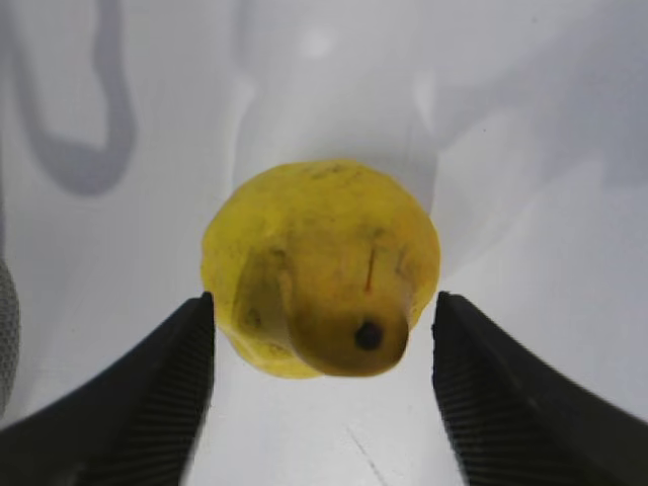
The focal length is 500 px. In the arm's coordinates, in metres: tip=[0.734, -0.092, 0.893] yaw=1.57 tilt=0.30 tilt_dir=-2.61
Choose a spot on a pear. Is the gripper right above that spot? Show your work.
Pear: at (319, 262)
Spot straight below the gripper: (321, 328)
Error right in the picture ≈ -0.001 m
Error up in the picture ≈ 0.016 m
Picture right, in the arm's axes = (cos(yaw), sin(yaw)) = (cos(1.57), sin(1.57)) = (0.001, 1.000)
Picture up, in the arm's axes = (-sin(yaw), cos(yaw)) = (-1.000, 0.001)
Move = error right × picture right + error up × picture up = -0.001 × (0.001, 1.000) + 0.016 × (-1.000, 0.001) = (-0.016, -0.001) m
New position = tip + move = (0.734, -0.092) + (-0.016, -0.001) = (0.718, -0.093) m
Distance to move = √((-0.016)² + (-0.001)²) = 0.016 m
Lined up (within 0.02 m)? 0.016 < 0.02, so yes
